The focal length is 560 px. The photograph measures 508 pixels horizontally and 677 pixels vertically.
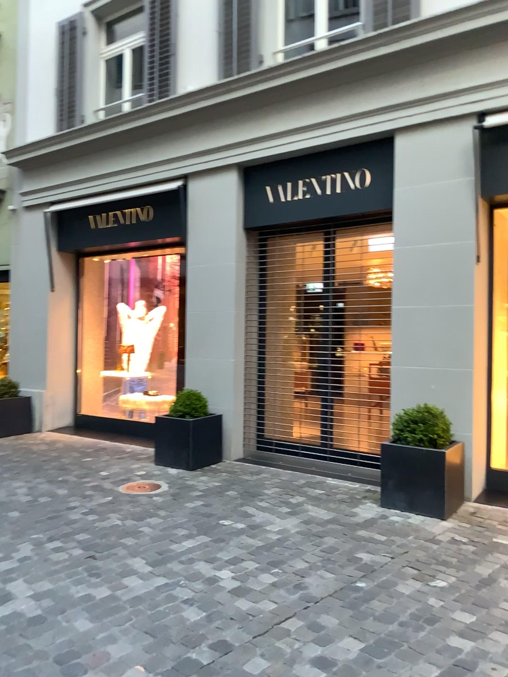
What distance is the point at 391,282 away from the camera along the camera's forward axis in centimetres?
497

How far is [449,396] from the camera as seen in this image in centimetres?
468

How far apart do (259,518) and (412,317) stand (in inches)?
83.7

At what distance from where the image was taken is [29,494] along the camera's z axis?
4.67 meters

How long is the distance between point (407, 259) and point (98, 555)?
3.36 meters

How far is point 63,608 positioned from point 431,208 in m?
3.96

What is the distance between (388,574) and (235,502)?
5.32 ft

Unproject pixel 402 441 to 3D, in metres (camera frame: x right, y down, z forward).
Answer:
(1.15, 0.85, 4.34)

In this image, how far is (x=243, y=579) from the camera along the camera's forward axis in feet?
10.0

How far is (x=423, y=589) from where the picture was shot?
9.59 feet

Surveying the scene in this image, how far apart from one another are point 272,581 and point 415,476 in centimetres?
167

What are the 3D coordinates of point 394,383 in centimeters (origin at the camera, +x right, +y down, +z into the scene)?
(125, 46, 497)

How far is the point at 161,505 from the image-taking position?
14.4ft

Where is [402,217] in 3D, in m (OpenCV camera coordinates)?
(1.30, -1.00, 4.91)

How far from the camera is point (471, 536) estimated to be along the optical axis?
3.66 meters

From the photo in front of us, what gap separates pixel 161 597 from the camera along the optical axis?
2840 mm

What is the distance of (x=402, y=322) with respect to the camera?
193 inches

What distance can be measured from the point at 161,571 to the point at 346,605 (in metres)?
1.05
